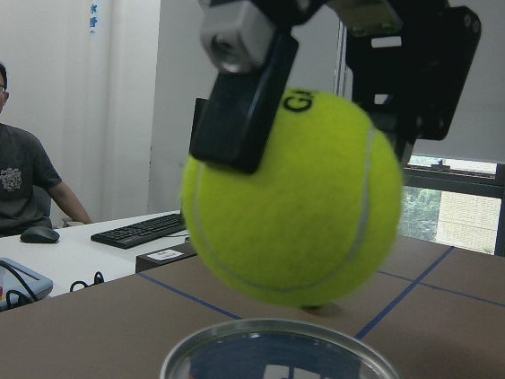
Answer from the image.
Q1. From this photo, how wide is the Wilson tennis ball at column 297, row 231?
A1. A gripper closing on the Wilson tennis ball at column 297, row 231 needs an opening of about 70 millimetres.

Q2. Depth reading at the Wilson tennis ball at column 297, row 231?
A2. The photo places the Wilson tennis ball at column 297, row 231 at a depth of 124 millimetres.

